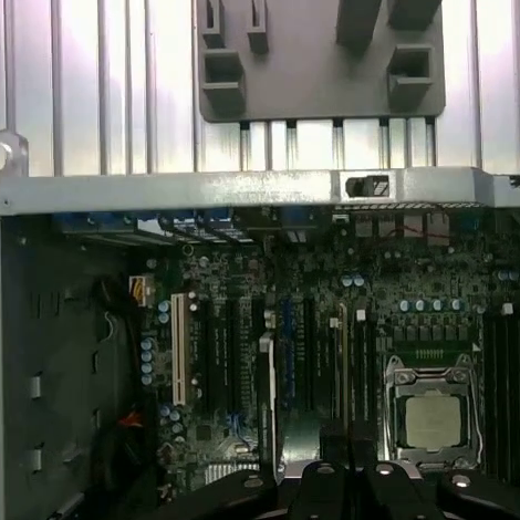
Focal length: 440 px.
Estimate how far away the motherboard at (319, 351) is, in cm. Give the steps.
Actual span ≈ 28.8 cm
Opposite edges: (141, 368), (502, 334)
Span in the image = √((502 - 141)² + (368 - 334)²) = 363 px
Distance from the camera = focal length × actual span / span in the image = 440 × 28.8 / 363 = 34.9 cm
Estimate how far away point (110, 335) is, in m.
0.309
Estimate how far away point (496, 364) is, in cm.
35.2
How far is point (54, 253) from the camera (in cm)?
24.7
